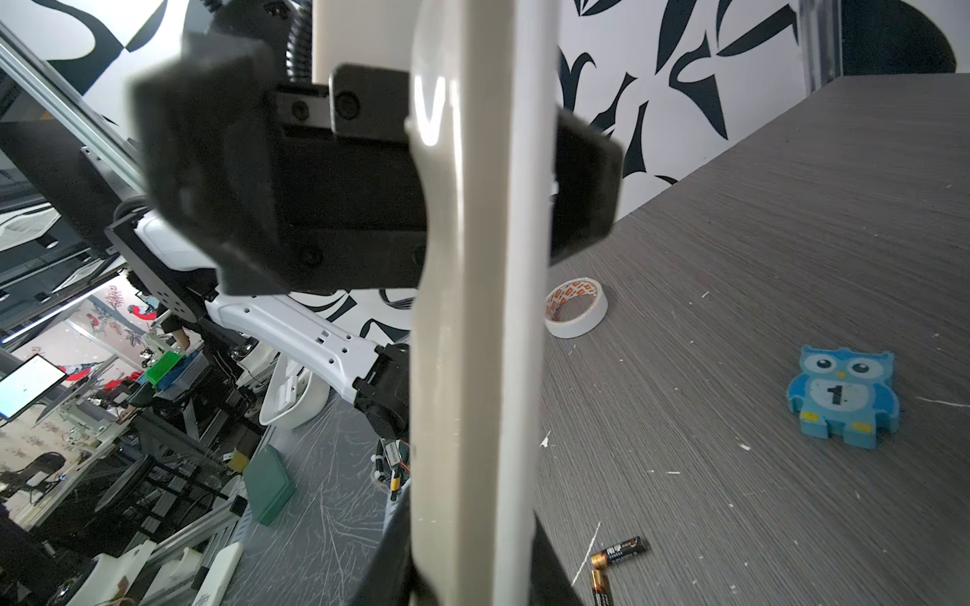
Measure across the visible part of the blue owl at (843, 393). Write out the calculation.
Real size ≈ 6.6 cm
Edge pixels: (840, 435), (848, 349)
Size in pixels = sqrt((848 - 840)^2 + (435 - 349)^2) = 86 px
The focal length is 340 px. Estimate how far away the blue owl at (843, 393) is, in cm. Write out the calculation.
Depth = focal length * real size / size in pixels = 340 * 6.6 / 86 = 26.1 cm
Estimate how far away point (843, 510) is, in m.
0.223
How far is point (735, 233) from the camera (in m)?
0.431
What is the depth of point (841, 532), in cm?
21.7
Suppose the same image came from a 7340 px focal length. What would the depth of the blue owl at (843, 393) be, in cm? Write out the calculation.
Depth = focal length * real size / size in pixels = 7340 * 6.6 / 86 = 563.3 cm
